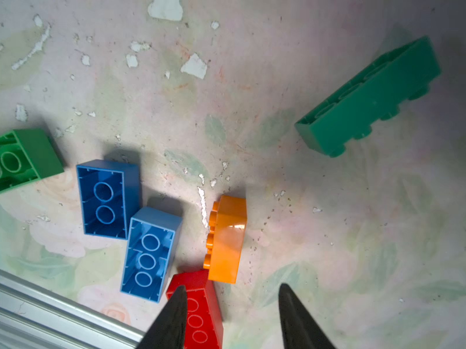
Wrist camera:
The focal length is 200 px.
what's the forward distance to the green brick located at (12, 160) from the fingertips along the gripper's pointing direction 6.2 cm
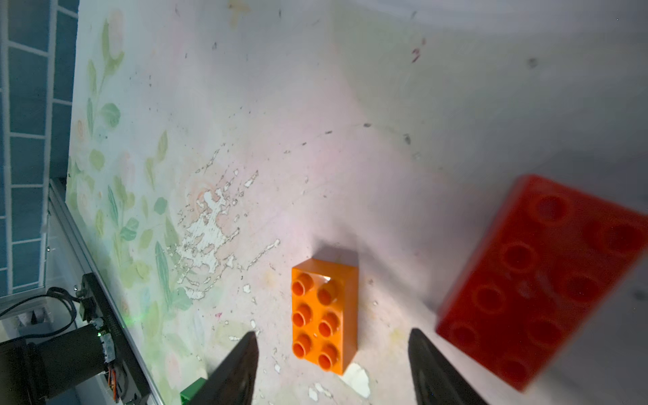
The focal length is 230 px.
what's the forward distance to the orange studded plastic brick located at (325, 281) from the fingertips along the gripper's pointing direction 2.5 cm
